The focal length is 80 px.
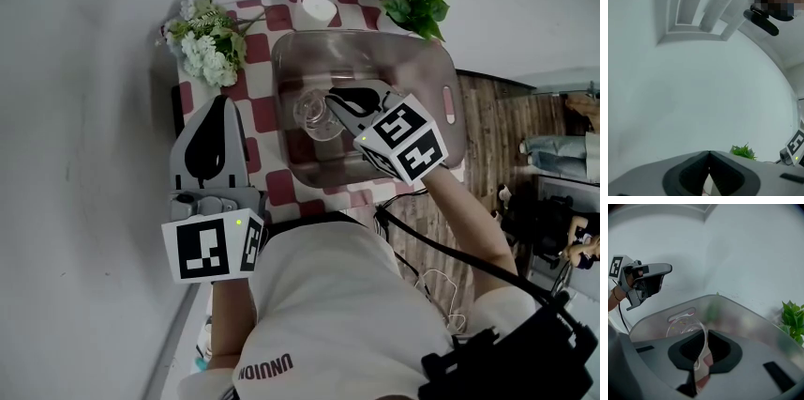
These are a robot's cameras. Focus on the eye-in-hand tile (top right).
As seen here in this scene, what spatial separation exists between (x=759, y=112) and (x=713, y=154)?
770mm

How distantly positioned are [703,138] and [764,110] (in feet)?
2.251

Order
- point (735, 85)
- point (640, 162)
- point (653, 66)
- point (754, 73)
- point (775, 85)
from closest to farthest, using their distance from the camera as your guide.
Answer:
point (640, 162) → point (653, 66) → point (735, 85) → point (754, 73) → point (775, 85)

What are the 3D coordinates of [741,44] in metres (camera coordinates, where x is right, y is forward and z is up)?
(0.411, 0.857, 0.663)

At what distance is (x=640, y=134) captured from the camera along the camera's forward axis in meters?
0.325

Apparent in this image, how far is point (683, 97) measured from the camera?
0.463 metres

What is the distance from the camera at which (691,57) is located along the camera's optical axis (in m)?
0.552

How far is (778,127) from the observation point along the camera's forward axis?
773mm

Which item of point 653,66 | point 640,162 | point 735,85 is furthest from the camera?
point 735,85

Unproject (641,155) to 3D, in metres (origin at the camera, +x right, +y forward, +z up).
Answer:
(-0.351, 0.290, -0.286)

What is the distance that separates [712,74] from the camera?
575 mm

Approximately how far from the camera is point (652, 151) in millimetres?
320

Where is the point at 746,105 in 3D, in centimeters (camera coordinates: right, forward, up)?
(33.3, 62.2, -5.6)

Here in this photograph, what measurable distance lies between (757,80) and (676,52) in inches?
31.36

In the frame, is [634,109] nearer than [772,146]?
Yes

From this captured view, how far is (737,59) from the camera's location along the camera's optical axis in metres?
0.730

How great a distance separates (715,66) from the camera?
23.83 inches

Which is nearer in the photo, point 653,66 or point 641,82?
point 641,82

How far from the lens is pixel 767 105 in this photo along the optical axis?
2.474 ft

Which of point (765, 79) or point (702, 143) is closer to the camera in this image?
point (702, 143)

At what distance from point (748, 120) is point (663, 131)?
0.618m

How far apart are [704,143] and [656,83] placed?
0.449 metres

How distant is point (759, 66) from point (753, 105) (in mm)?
555
